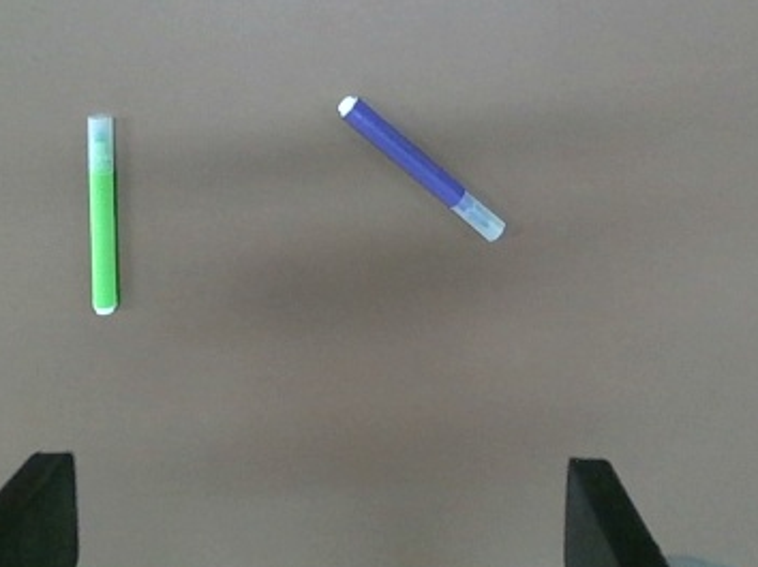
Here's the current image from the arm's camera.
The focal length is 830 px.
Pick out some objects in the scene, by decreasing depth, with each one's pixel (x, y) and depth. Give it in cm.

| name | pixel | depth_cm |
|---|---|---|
| green marker | [101, 172] | 52.9 |
| blue marker | [356, 112] | 51.8 |

